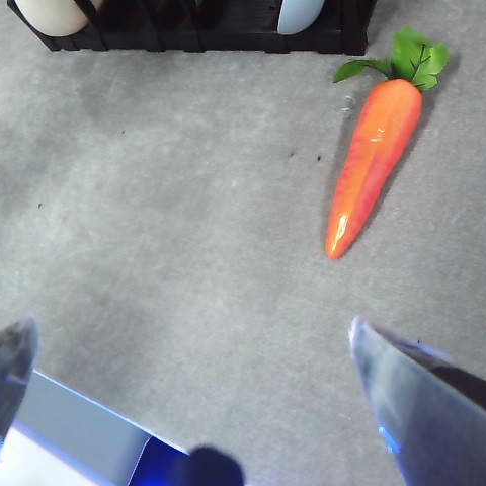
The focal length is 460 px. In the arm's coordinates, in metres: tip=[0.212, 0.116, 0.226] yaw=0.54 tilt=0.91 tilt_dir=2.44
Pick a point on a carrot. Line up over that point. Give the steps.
Carrot: at (373, 163)
Where the gripper would land: (314, 414)
Offset right in the picture: about 0.066 m
Offset up in the picture: about 0.166 m
Picture right, in the arm's axes = (cos(yaw), sin(yaw)) = (cos(0.54), sin(0.54)) = (0.858, 0.514)
Picture up, in the arm's axes = (-sin(yaw), cos(yaw)) = (-0.514, 0.858)
Move = offset right * picture right + offset up * picture up = 0.066 * (0.858, 0.514) + 0.166 * (-0.514, 0.858) = (-0.029, 0.176) m
New position = tip + move = (0.212, 0.116) + (-0.029, 0.176) = (0.183, 0.292) m
Distance to move = sqrt((-0.029)^2 + 0.176^2) = 0.178 m
Lined up already (within 0.02 m)? 0.178 >= 0.02, so no
